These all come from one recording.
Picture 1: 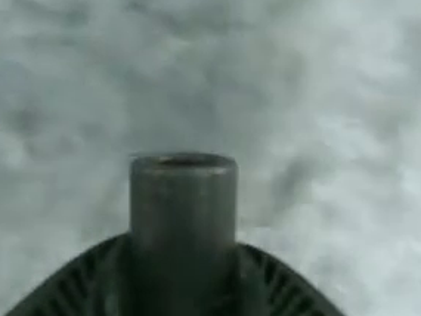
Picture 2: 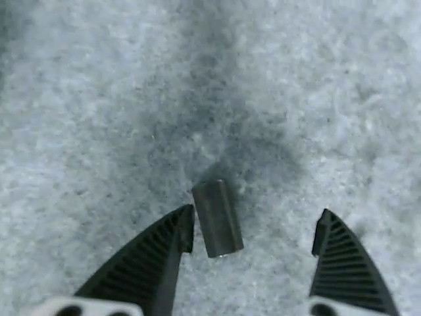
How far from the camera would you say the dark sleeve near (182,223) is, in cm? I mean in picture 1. 11.2 centimetres
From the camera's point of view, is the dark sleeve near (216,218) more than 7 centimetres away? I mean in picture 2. Yes
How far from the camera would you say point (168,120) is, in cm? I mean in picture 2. 15.7 centimetres
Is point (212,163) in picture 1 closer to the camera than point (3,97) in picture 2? Yes
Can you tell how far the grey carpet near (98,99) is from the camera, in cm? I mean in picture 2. 15.4 centimetres
